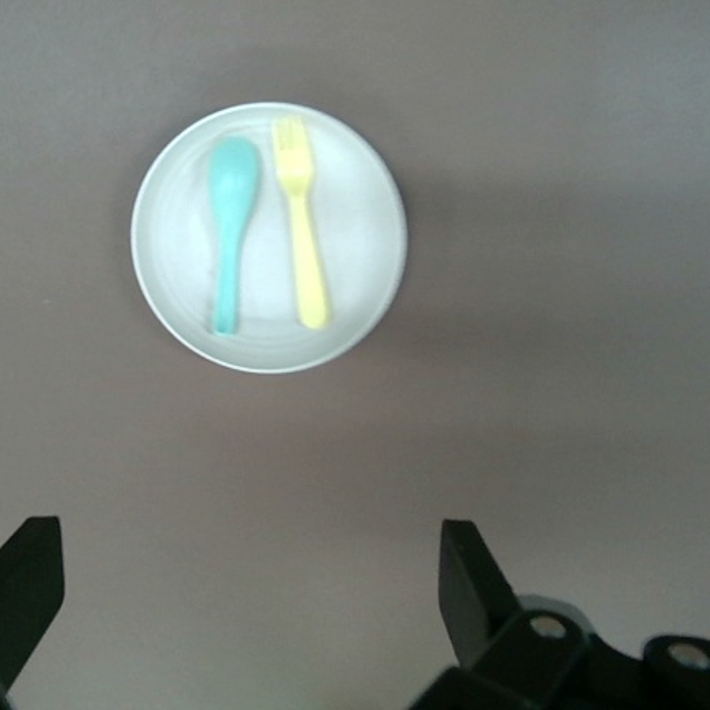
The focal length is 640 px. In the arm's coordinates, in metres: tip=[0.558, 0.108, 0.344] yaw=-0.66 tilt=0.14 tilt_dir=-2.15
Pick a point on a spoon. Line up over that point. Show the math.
Spoon: at (229, 230)
Going straight down, the gripper lands at: (273, 298)
Error right in the picture ≈ -0.031 m
Error up in the picture ≈ 0.056 m
Picture right, in the arm's axes = (cos(yaw), sin(yaw)) = (cos(-0.66), sin(-0.66)) = (0.790, -0.613)
Picture up, in the arm's axes = (-sin(yaw), cos(yaw)) = (0.613, 0.790)
Move = error right × picture right + error up × picture up = -0.031 × (0.790, -0.613) + 0.056 × (0.613, 0.790) = (0.010, 0.063) m
Goal = tip + move = (0.558, 0.108) + (0.010, 0.063) = (0.568, 0.171) m
Distance to move = √(0.010² + 0.063²) = 0.064 m
Lined up to begin with (within 0.02 m)? 0.064 ≥ 0.02, so no
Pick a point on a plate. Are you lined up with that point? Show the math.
Plate: at (359, 181)
Going straight down, the gripper lands at: (273, 298)
Error right in the picture ≈ 0.067 m
Error up in the picture ≈ 0.090 m
Picture right, in the arm's axes = (cos(yaw), sin(yaw)) = (cos(-0.66), sin(-0.66)) = (0.790, -0.613)
Picture up, in the arm's axes = (-sin(yaw), cos(yaw)) = (0.613, 0.790)
Move = error right × picture right + error up × picture up = 0.067 × (0.790, -0.613) + 0.090 × (0.613, 0.790) = (0.108, 0.030) m
Goal = tip + move = (0.558, 0.108) + (0.108, 0.030) = (0.666, 0.138) m
Distance to move = √(0.108² + 0.030²) = 0.112 m
Lined up (within 0.02 m)? 0.112 ≥ 0.02, so no
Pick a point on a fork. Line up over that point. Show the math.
Fork: at (302, 227)
Going straight down, the gripper lands at: (273, 298)
Error right in the picture ≈ 0.023 m
Error up in the picture ≈ 0.057 m
Picture right, in the arm's axes = (cos(yaw), sin(yaw)) = (cos(-0.66), sin(-0.66)) = (0.790, -0.613)
Picture up, in the arm's axes = (-sin(yaw), cos(yaw)) = (0.613, 0.790)
Move = error right × picture right + error up × picture up = 0.023 × (0.790, -0.613) + 0.057 × (0.613, 0.790) = (0.053, 0.031) m
Goal = tip + move = (0.558, 0.108) + (0.053, 0.031) = (0.611, 0.139) m
Distance to move = √(0.053² + 0.031²) = 0.061 m
Lined up to begin with (within 0.02 m)? 0.061 ≥ 0.02, so no
